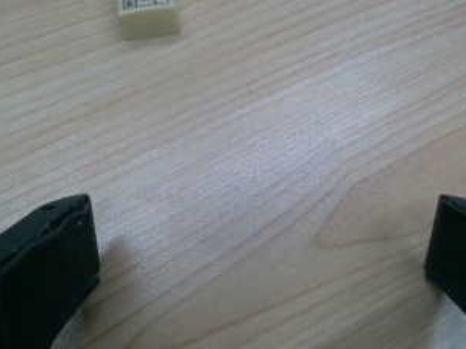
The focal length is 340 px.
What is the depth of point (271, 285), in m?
0.095
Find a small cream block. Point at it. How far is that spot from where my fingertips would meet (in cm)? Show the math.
Where the fingertips would meet: pixel (256, 209), depth ≈ 11.4 cm
Small cream block: pixel (148, 17), depth ≈ 13.0 cm
Ahead = object depth - fingertip depth = 13.0 - 11.4 = 1.6 cm
Right of the fingertips ≈ -4.0 cm
Down from the fingertips ≈ -7.3 cm
Straight-line distance = sqrt(ahead^2 + right^2 + down^2) = sqrt(1.6^2 + (-4.0)^2 + (-7.3)^2) = 8.5 cm
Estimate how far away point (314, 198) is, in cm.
10.7
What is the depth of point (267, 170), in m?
0.111
